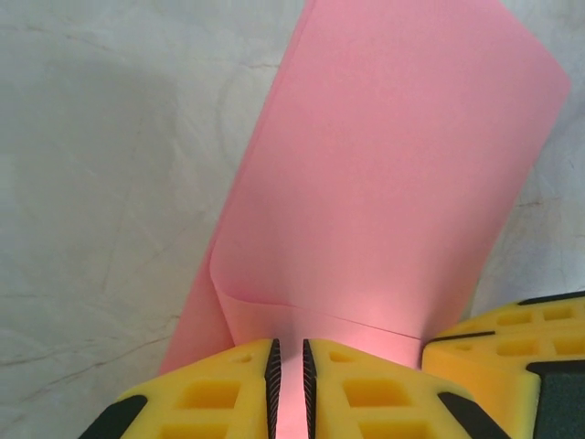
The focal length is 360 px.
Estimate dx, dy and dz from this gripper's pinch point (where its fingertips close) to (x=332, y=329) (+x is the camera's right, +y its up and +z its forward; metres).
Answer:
(0.012, 0.004, 0.009)

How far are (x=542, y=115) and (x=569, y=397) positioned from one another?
91 millimetres

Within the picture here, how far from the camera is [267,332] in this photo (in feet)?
0.300

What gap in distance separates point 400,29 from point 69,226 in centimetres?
8.8

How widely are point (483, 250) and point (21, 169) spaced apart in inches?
5.23

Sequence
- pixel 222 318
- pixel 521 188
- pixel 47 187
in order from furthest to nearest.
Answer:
pixel 521 188 → pixel 222 318 → pixel 47 187

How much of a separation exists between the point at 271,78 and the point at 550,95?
105mm

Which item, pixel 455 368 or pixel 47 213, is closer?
pixel 47 213

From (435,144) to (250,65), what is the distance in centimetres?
5.9

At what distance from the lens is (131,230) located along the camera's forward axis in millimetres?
71

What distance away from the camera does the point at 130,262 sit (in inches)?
2.86

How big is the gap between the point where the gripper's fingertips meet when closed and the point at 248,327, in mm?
14

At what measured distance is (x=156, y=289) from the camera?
0.251ft

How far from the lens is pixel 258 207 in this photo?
0.083 m

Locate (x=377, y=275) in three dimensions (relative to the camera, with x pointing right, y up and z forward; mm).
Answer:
(26, -16, 105)

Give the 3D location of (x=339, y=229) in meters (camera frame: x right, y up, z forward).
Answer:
(0.014, -0.002, 0.095)

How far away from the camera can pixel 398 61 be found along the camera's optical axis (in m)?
0.091

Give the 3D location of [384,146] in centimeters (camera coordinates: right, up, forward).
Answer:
(2.6, 2.0, 9.5)

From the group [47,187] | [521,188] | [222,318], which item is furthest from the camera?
[521,188]

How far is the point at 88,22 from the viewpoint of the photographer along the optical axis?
2.39 inches

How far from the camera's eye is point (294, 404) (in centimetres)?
10.2

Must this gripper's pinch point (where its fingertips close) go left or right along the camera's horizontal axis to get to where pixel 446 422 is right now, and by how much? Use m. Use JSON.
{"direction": "right", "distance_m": 0.023}

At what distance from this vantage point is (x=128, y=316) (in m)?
0.075

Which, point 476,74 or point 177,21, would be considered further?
point 476,74

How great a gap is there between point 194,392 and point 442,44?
0.104m

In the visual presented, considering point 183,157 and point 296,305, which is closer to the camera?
point 183,157

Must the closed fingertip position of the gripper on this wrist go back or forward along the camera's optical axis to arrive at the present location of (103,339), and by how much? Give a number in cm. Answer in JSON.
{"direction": "back", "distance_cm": 1.9}
